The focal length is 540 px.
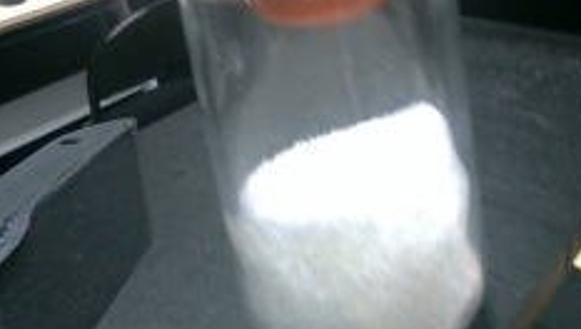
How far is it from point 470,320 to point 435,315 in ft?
0.050

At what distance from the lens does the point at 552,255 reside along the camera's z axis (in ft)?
0.528

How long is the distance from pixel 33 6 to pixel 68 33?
0.533 meters

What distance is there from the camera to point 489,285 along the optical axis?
158 mm

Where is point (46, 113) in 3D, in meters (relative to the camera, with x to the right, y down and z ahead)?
(-0.789, -0.171, 1.889)

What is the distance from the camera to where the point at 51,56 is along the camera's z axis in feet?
6.533

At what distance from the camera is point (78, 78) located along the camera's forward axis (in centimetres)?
200.9

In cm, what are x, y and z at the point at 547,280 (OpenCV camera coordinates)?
(7.8, 3.6, 15.7)

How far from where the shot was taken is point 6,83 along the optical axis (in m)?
1.943

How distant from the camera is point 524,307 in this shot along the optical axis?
5.93 inches

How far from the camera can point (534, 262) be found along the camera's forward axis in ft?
0.526

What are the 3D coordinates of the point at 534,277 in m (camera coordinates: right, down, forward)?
(0.073, 0.034, 0.156)

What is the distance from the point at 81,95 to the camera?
1.970m

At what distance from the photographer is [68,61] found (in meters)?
2.028
